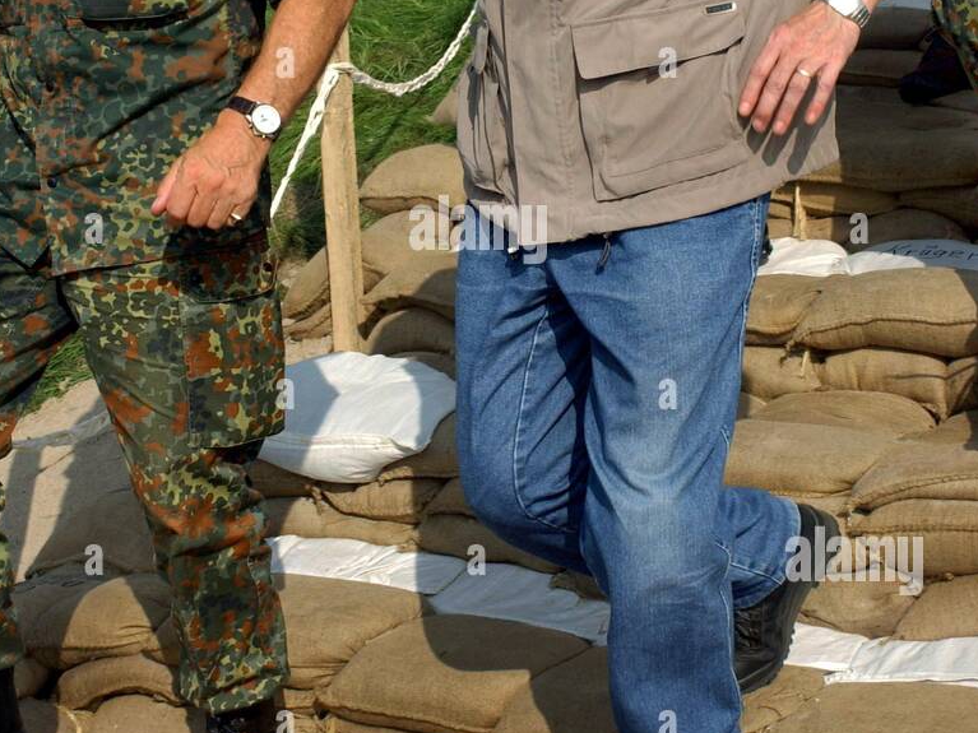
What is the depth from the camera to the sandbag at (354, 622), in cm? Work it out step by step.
Opposite edges: (282, 608), (422, 608)
Real size across the view ≈ 26.5 cm
Size in the image = 422 − 282 = 140 px
Focal length ≈ 2020 px
Distance = focal length × real size / size in the image = 2020 × 26.5 / 140 = 382.4 cm
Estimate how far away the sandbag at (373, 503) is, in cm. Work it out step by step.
Opposite edges: (319, 492), (436, 495)
Real size across the view ≈ 25.2 cm
Size in the image = √((436 − 319)² + (495 − 492)²) = 117 px
Distance = focal length × real size / size in the image = 2020 × 25.2 / 117 = 435.1 cm
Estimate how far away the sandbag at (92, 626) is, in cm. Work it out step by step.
Opposite edges: (19, 630), (167, 598)
Real size across the view ≈ 30.2 cm
Size in the image = √((167 − 19)² + (630 − 598)²) = 151 px
Distance = focal length × real size / size in the image = 2020 × 30.2 / 151 = 404.0 cm
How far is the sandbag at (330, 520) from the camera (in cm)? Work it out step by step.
Opposite edges: (266, 515), (415, 527)
Real size across the view ≈ 32.7 cm
Size in the image = √((415 − 266)² + (527 − 515)²) = 149 px
Distance = focal length × real size / size in the image = 2020 × 32.7 / 149 = 443.3 cm
